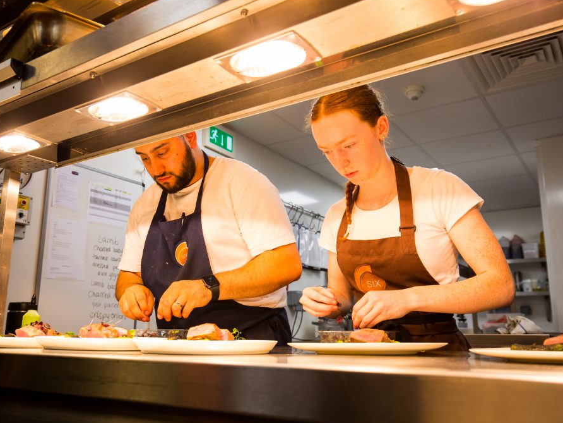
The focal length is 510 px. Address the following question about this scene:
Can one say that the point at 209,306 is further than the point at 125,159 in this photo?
No

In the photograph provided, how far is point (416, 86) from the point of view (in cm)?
400

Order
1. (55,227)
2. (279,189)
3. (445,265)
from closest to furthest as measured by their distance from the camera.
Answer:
(445,265) → (55,227) → (279,189)

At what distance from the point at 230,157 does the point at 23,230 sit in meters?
2.13

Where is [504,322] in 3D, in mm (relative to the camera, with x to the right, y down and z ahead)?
(2803, 1388, 6459)

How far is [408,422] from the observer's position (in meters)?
0.67

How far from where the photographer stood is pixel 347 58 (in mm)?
1167

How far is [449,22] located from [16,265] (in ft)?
8.92

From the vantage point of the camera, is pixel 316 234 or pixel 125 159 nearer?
pixel 125 159

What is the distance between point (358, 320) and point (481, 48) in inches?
28.0

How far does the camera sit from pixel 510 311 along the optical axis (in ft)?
25.0

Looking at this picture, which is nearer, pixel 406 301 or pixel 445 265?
pixel 406 301

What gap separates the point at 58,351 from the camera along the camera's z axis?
121 centimetres

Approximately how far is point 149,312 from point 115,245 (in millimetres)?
1784

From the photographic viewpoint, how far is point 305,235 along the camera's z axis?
5614 mm

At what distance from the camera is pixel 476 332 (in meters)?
5.29

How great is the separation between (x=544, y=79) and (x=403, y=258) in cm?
303

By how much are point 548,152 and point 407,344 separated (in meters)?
4.82

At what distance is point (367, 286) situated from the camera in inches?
72.0

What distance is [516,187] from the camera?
6904 millimetres

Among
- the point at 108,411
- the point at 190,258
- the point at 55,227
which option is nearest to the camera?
the point at 108,411

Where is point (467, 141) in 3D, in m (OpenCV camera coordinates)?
(1.87, -0.71, 5.17)

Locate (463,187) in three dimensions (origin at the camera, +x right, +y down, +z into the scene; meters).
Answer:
(0.59, -0.08, 1.68)
